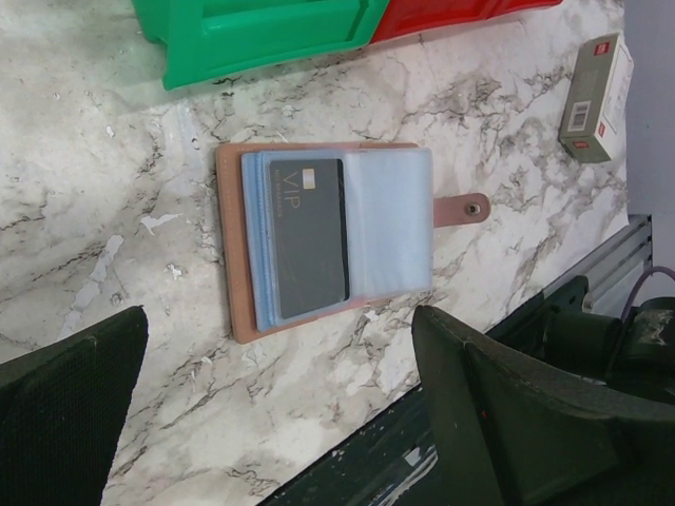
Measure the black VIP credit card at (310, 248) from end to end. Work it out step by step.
Real size ≈ 8.5 cm
Edges: (305, 160), (315, 309)
Size in pixels = √((315 − 305)² + (309 − 160)²) = 149 px
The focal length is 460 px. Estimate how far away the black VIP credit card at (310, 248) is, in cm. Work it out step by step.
Depth = focal length × real size / size in pixels = 460 × 8.5 / 149 = 26.2 cm
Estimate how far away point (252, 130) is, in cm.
24.4
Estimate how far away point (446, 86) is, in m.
0.343
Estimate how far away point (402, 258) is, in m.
0.295
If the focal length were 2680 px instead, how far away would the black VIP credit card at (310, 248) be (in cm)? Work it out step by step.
Depth = focal length × real size / size in pixels = 2680 × 8.5 / 149 = 152.9 cm
